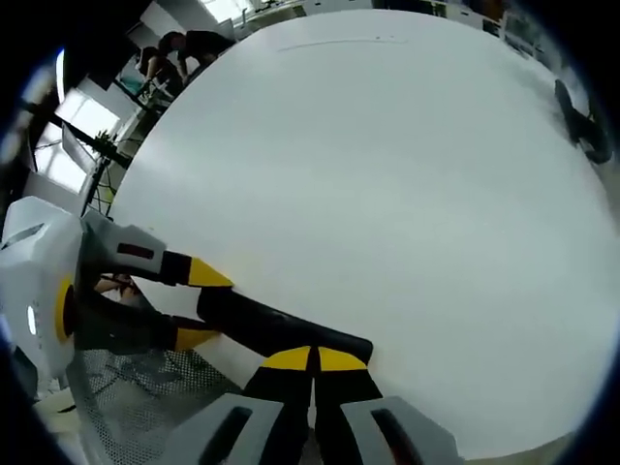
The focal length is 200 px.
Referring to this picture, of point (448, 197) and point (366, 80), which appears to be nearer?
point (448, 197)

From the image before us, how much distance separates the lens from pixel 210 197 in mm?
212

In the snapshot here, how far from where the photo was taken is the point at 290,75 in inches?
9.46

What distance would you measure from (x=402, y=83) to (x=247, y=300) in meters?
0.294

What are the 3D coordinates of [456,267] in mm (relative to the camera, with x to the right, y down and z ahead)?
(103, 14, 119)

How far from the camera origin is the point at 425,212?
0.136 m

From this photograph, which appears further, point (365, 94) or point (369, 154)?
point (365, 94)

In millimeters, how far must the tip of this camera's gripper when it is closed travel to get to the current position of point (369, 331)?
28

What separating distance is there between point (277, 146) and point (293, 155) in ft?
0.088

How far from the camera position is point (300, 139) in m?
0.190

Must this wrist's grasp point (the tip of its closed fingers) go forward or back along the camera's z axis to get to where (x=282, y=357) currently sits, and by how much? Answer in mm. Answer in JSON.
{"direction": "back", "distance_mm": 38}

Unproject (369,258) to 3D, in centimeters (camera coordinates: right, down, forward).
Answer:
(4.1, 0.7, 14.2)

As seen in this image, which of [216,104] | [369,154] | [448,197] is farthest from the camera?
[216,104]

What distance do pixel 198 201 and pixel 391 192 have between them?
0.215 meters

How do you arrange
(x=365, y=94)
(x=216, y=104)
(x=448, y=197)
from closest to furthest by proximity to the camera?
(x=448, y=197) < (x=365, y=94) < (x=216, y=104)

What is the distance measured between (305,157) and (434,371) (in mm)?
211

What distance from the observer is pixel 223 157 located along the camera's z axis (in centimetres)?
22.5

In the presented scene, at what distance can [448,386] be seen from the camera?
3.88 inches

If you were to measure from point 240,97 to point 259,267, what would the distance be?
30.2cm

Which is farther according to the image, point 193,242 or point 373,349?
point 193,242

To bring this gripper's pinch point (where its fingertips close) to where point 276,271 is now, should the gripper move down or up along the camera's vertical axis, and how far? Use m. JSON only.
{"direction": "up", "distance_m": 0.037}

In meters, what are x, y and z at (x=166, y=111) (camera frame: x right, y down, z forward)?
(-0.495, -0.464, 0.441)

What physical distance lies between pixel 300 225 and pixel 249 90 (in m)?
0.289

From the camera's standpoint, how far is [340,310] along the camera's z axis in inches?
5.49

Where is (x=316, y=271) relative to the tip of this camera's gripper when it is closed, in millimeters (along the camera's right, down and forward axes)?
(-8, -38, 24)

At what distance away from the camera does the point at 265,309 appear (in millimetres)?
146

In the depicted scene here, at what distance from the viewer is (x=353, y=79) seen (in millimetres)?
195
